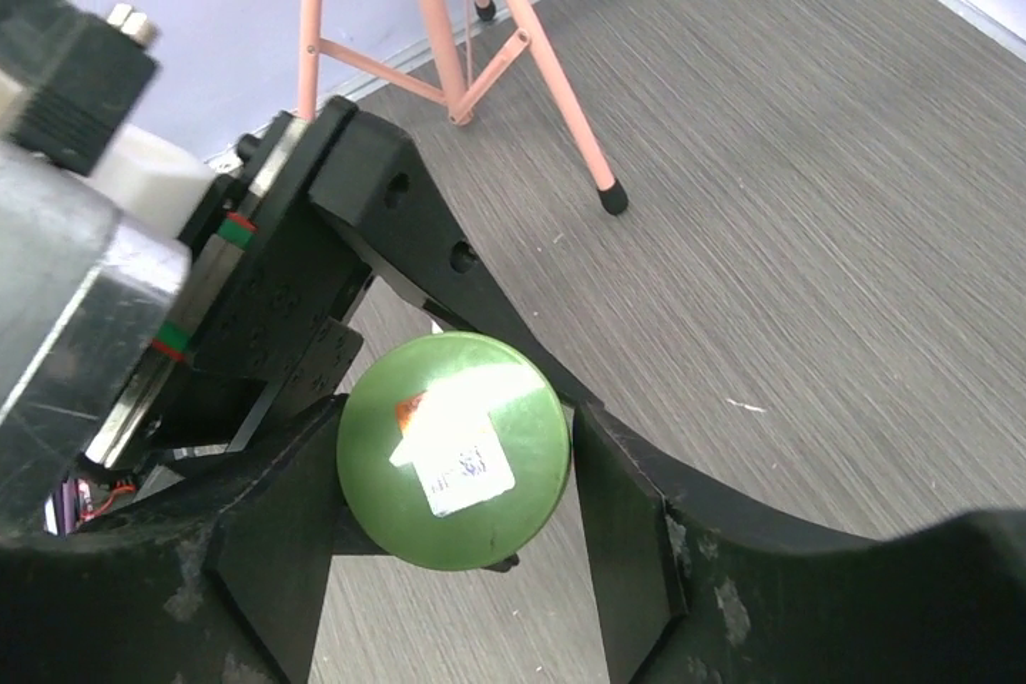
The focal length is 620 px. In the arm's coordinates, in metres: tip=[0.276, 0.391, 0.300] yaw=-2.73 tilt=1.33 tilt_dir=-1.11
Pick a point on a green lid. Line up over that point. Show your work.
Green lid: at (451, 480)
Where the gripper would land: (456, 413)
Error right in the image ≈ 0.003 m
Error up in the image ≈ -0.020 m
Image right, in the arm's axes = (cos(yaw), sin(yaw)) = (cos(-2.73), sin(-2.73)) = (-0.916, -0.400)
Image up, in the arm's axes = (-sin(yaw), cos(yaw)) = (0.400, -0.916)
Move = error right · image right + error up · image up = 0.003 · (-0.916, -0.400) + (-0.020) · (0.400, -0.916) = (-0.011, 0.017) m
New position = tip + move = (0.276, 0.391) + (-0.011, 0.017) = (0.265, 0.408) m
Length of the move = √((-0.011)² + 0.017²) = 0.02025 m
Lined up already (within 0.02 m)? 0.02025 ≥ 0.02, so no
